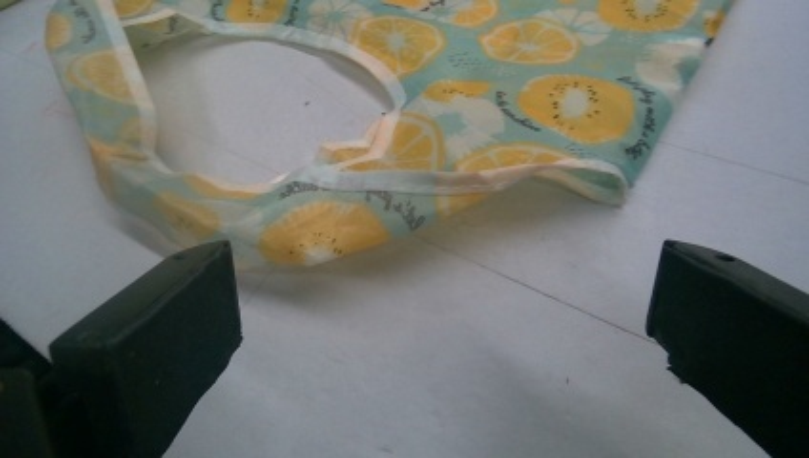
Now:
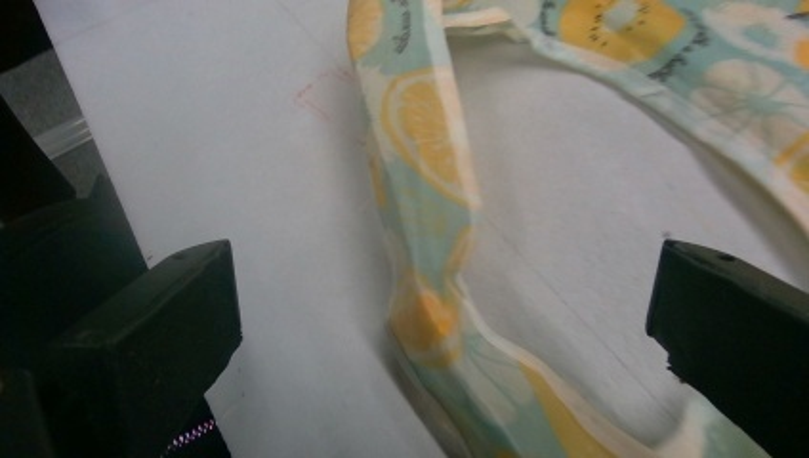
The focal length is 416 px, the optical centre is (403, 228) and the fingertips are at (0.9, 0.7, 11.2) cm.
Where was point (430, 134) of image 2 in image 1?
[108, 77]
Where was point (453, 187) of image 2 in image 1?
[125, 100]
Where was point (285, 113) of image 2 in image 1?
[36, 124]
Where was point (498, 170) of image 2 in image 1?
[198, 106]
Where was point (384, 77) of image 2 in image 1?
[73, 55]
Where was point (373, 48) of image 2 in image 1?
[65, 44]
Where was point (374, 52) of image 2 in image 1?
[67, 45]
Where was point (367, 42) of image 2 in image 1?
[61, 42]
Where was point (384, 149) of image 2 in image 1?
[67, 87]
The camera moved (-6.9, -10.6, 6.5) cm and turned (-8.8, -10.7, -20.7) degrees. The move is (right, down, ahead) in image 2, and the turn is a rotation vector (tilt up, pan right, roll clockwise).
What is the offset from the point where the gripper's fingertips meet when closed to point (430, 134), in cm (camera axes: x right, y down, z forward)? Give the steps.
In image 1: (108, 77)
Lens distortion: small
Without the rotation = (108, 77) rotated by (8.8, 10.7, 20.7) degrees = (271, -63)
Disparity in y = -63 - 134 = -197 px
Pixels from centre = -63 - 228 = -291 px
Depth = (focal length * move down - pixels from centre * move ahead) / disparity = (416 * (-10.6) - (-291) * 6.5) / (-197) = (-4409.6 - (-1891.5)) / (-197) = -2518.1 / (-197) = 12.8 cm
Right of the camera = (x - centre x) * depth / focal length = (430 - 403) * 12.8 / 416 = 0.8 cm
Down from the camera = (y - centre y) * depth / focal length = (134 - 228) * 12.8 / 416 = -2.9 cm
From the fingertips = (right, down, depth) - fingertips = (0.8, -2.9, 12.8) - (0.9, 0.7, 11.2) = (-0.1, -3.6, 1.6) cm
Between the fingers? no
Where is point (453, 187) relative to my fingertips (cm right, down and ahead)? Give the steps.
In image 1: (125, 100)
Lens distortion: small
Without the rotation = (125, 100) rotated by (8.8, 10.7, 20.7) degrees = (279, -35)
Disparity in y = -35 - 187 = -222 px
Pixels from centre = -35 - 228 = -263 px
Depth = (focal length * move down - pixels from centre * move ahead) / disparity = (416 * (-10.6) - (-263) * 6.5) / (-222) = (-4409.6 - (-1709.5)) / (-222) = -2700.1 / (-222) = 12.2 cm
Right of the camera = (x - centre x) * depth / focal length = (453 - 403) * 12.2 / 416 = 1.5 cm
Down from the camera = (y - centre y) * depth / focal length = (187 - 228) * 12.2 / 416 = -1.2 cm
From the fingertips = (right, down, depth) - fingertips = (1.5, -1.2, 12.2) - (0.9, 0.7, 11.2) = (0.6, -1.9, 1.0) cm
Between the fingers? maybe
